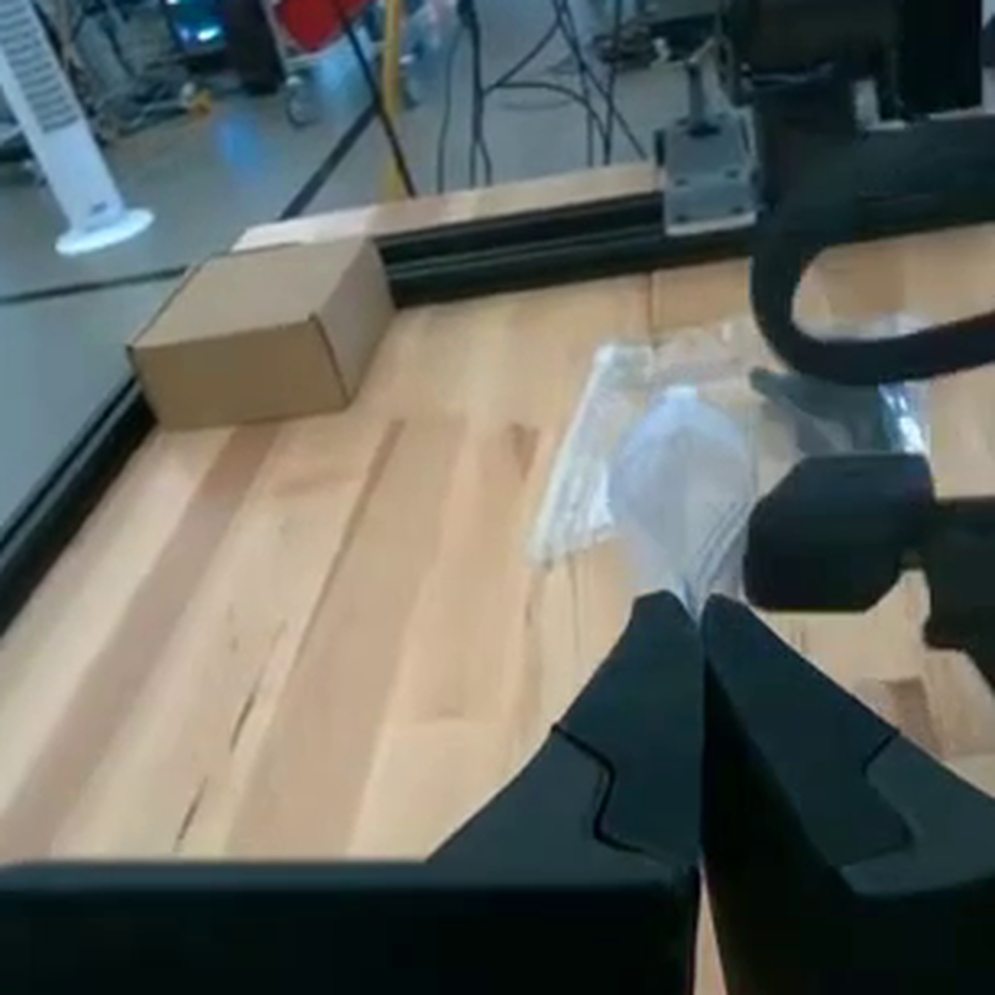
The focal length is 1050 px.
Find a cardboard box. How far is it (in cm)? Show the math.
Pixel: (257, 338)
Opposite edges: (130, 353), (387, 318)
Span in the image = √((387 - 130)² + (353 - 318)²) = 259 px
True span ≈ 13.3 cm
Depth = focal length · true span / span in the image = 1050 · 13.3 / 259 = 53.9 cm
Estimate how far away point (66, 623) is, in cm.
43.2
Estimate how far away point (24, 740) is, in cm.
38.0
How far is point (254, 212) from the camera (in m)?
3.12
